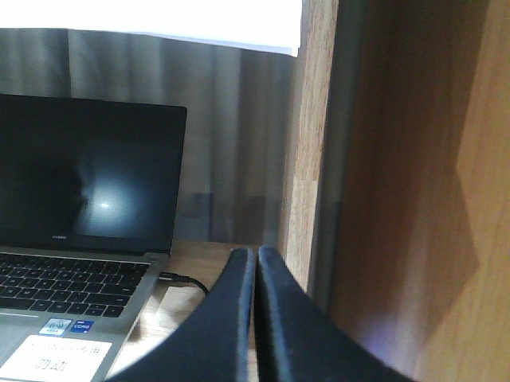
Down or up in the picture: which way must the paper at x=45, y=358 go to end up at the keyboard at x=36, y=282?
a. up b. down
a
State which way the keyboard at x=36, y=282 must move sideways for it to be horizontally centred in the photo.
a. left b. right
b
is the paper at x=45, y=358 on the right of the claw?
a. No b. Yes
a
